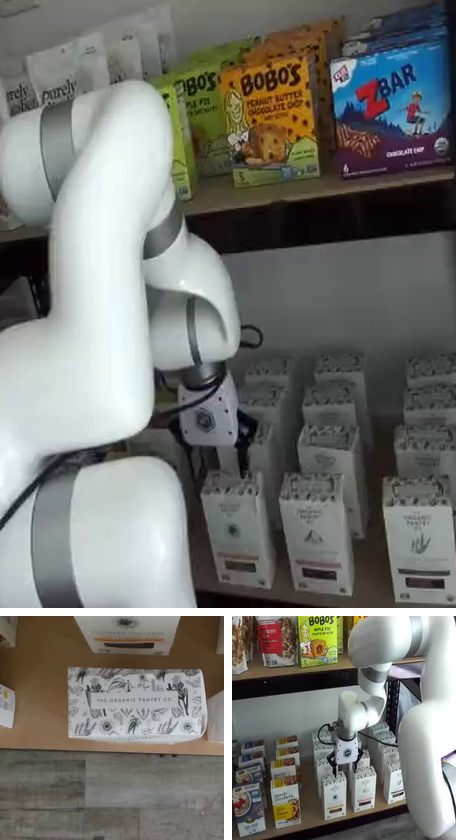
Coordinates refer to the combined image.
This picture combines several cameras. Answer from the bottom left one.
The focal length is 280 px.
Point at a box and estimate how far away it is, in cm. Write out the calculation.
Pixel: (135, 704)
Opposite edges: (68, 704), (206, 707)
Apparent span = √((206 − 68)² + (707 − 704)²) = 138 px
True span ≈ 12.2 cm
Distance from the camera = focal length × true span ÷ apparent span = 280 × 12.2 ÷ 138 = 24.8 cm
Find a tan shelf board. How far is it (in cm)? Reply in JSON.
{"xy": [39, 686], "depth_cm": 44.1}
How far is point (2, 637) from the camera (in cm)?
40.9
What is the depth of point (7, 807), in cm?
50.5
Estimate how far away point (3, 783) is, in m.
0.51
